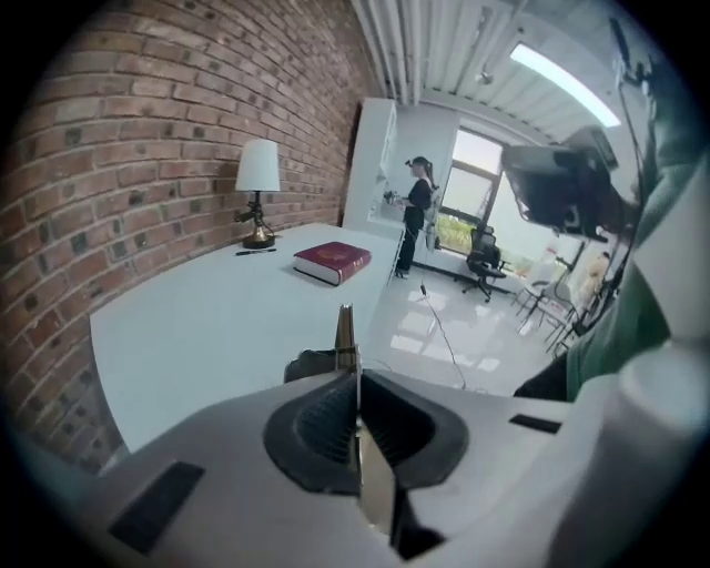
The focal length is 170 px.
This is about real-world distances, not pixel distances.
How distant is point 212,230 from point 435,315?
5.954 feet

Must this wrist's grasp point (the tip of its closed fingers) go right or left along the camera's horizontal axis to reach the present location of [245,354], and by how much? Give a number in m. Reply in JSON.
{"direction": "left", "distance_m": 0.177}

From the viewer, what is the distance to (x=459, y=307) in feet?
5.867

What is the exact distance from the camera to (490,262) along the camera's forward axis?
6.884ft

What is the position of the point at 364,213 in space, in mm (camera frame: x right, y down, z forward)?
(77, -650, 1460)

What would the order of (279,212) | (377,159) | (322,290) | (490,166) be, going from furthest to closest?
(490,166), (377,159), (279,212), (322,290)

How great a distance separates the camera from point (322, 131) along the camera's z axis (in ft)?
2.722

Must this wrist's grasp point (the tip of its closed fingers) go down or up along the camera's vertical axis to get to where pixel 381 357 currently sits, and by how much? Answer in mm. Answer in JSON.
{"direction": "down", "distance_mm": 466}

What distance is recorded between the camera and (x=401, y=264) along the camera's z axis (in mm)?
2110

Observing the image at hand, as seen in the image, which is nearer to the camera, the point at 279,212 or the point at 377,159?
the point at 279,212

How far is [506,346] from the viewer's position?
129.9 cm

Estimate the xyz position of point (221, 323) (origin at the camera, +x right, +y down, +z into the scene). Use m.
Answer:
(-0.247, 0.073, 0.252)

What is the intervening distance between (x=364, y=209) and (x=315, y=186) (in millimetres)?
549

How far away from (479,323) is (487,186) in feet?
7.033

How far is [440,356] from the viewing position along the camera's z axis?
45.83 inches

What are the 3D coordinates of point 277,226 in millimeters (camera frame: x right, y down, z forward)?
(-418, -306, 816)

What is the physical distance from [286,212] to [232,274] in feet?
1.935

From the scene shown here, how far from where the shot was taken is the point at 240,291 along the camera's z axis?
0.341 meters

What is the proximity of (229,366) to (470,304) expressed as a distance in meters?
2.372

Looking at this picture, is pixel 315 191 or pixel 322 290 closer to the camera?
pixel 322 290

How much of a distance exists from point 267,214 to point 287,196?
0.174 m

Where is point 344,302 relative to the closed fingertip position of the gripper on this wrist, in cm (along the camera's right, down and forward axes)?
(-3.4, -1.2, 26.2)

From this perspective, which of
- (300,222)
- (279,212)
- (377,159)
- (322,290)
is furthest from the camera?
(377,159)

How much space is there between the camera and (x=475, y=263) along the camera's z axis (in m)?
2.070

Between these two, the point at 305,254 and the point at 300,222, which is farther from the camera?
the point at 300,222

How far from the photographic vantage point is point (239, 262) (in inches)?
17.86

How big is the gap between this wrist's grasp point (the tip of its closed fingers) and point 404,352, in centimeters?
120.5
